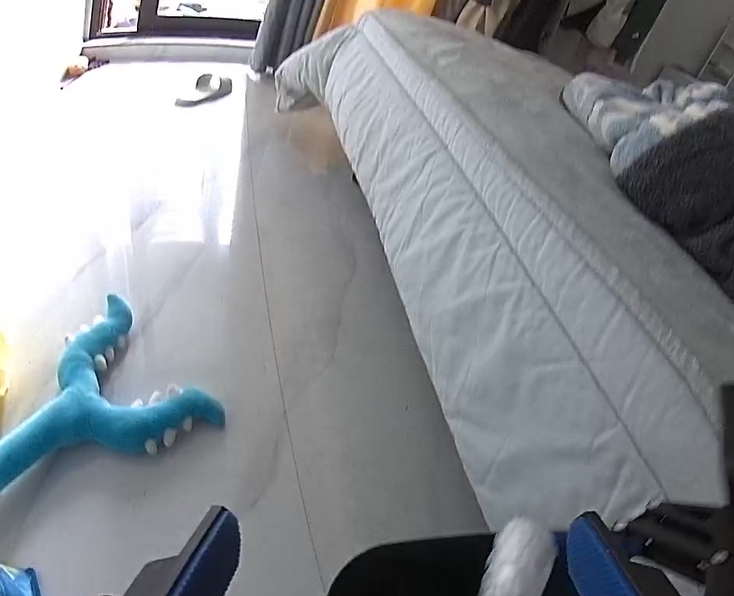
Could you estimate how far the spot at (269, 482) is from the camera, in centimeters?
Maybe 57.8 centimeters.
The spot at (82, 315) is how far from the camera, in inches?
The depth is 27.1 inches.
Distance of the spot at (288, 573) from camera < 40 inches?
yes
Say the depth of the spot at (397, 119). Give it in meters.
About 0.692 meters from the camera.
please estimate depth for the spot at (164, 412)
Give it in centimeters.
It's 56.6 centimeters away.
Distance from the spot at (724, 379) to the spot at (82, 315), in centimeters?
approx 83.1 centimeters
